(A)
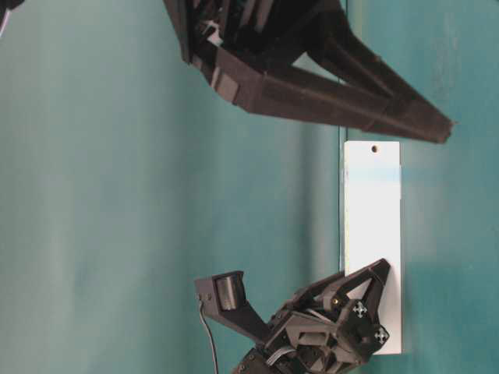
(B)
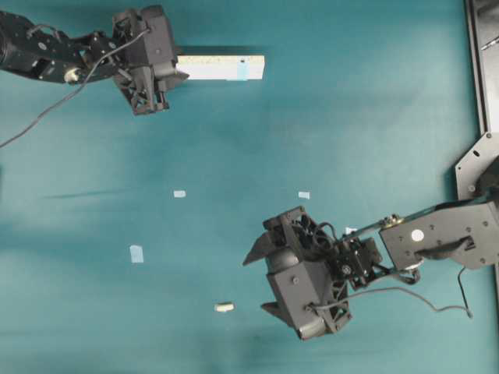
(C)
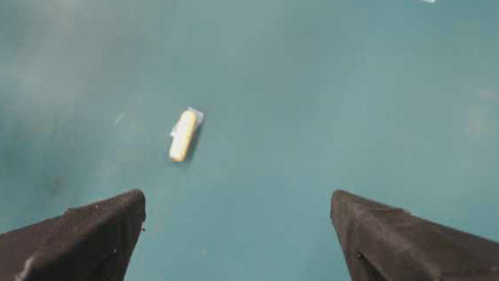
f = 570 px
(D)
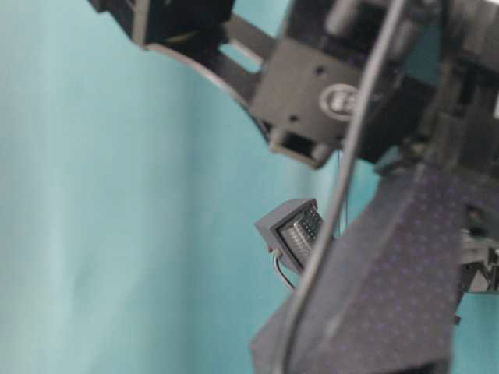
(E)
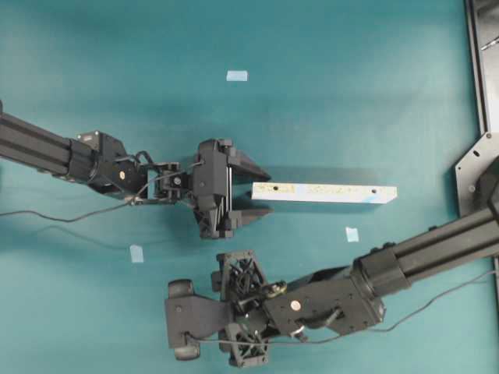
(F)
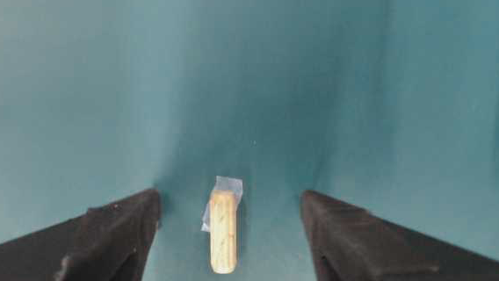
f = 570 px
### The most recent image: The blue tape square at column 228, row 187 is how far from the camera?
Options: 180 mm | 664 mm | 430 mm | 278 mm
180 mm

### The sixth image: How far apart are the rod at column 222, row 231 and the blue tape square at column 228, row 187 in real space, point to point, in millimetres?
14 mm

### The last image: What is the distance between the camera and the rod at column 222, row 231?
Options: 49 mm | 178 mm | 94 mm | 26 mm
178 mm

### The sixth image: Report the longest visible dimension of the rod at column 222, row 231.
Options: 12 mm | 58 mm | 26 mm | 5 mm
26 mm

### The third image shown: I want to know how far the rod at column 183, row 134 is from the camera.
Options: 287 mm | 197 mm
287 mm

